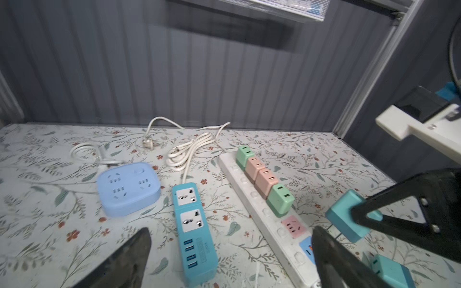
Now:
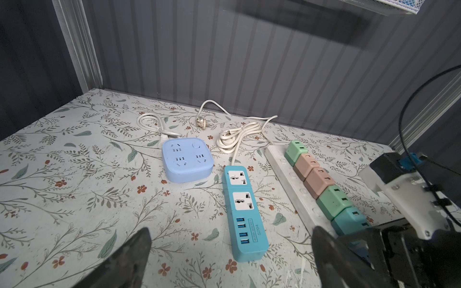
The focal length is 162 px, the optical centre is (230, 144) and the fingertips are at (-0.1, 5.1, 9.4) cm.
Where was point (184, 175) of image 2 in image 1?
[124, 207]
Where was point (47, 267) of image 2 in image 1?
out of view
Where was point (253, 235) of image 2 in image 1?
[202, 255]
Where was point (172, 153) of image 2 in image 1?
[108, 185]
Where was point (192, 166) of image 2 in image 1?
[134, 194]
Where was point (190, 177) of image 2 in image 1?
[133, 207]
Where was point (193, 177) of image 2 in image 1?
[137, 206]
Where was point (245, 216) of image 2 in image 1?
[193, 236]
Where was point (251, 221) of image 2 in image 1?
[200, 240]
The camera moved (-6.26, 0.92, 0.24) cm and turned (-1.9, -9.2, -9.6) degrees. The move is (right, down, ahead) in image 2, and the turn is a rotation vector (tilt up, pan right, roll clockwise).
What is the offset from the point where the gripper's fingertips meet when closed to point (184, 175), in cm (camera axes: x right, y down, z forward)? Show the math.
Match in image 1: (124, 207)
Lens distortion: small
Without the rotation = (124, 207) rotated by (1.9, 9.2, 9.6) degrees = (151, 181)
Shift in x = 151 - 184 = -33 px
Pixels from centre = 151 - 230 = -79 px
Depth = (focal length × move right - pixels from centre × move ahead) / shift = (162 × (-6.26) - (-79) × 0.24) / (-33) = (-1014.12 - (-18.96)) / (-33) = -995.16 / (-33) = 30.2 cm
Right of the camera ≈ -8.7 cm
Down from the camera ≈ 5.4 cm
From the fingertips = (right, down, depth) - fingertips = (-8.7, 5.4, 30.2) - (-0.1, 5.1, 9.4) = (-8.6, 0.3, 20.8) cm
If I closed now, would that point be between the fingertips? no
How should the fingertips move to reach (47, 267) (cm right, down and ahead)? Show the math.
Match in image 1: out of view, so can't triangulate
Estimated depth ≈ 19.8 cm
Right of the camera ≈ -22.5 cm
Down from the camera ≈ 14.1 cm
From the fingertips = (right, down, depth) - fingertips = (-22.5, 14.1, 19.8) - (-0.1, 5.1, 9.4) = (-22.4, 9.0, 10.4) cm
If I closed now, would that point be between the fingertips? no
